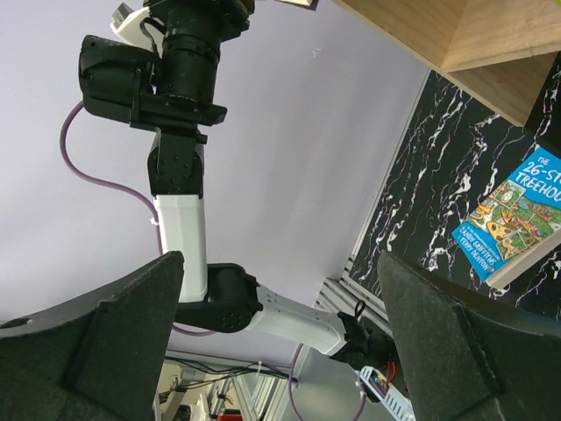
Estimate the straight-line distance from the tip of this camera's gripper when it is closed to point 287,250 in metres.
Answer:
0.781

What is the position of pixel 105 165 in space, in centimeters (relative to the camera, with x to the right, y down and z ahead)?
(-38.2, -10.5, 73.1)

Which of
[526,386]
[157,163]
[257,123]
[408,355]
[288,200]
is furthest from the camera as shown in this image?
[288,200]

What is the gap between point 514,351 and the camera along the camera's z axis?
0.201ft

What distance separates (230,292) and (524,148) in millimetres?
544

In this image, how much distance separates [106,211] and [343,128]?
60.8cm

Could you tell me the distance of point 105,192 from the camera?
29.28 inches

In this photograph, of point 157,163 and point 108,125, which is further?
point 108,125

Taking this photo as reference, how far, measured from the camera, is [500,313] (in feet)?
0.259

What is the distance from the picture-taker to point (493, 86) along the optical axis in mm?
550

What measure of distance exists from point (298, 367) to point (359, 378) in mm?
264

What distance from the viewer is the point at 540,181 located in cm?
51.7

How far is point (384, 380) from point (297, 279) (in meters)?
0.353

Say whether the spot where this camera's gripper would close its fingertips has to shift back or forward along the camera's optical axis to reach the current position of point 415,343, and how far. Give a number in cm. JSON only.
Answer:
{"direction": "back", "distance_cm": 4.2}

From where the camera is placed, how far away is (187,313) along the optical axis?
1.560 feet

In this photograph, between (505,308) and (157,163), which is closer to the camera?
(505,308)

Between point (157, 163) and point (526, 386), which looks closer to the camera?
point (526, 386)

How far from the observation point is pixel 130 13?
38.9 cm

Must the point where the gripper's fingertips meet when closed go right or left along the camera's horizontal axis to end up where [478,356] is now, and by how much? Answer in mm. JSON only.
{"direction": "right", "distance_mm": 43}

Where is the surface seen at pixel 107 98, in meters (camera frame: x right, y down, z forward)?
(-0.168, -0.110, 0.324)

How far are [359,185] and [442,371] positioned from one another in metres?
0.888

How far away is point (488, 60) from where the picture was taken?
0.437 metres

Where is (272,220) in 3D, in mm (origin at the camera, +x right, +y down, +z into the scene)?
(-31, 16, 891)

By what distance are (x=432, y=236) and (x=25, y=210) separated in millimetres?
838

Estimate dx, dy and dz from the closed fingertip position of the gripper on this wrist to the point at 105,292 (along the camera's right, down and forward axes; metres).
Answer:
(-0.049, 0.003, -0.051)

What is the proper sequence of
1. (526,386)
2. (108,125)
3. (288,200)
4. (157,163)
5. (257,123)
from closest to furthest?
(526,386), (157,163), (108,125), (257,123), (288,200)

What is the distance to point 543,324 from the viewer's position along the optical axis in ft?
0.225
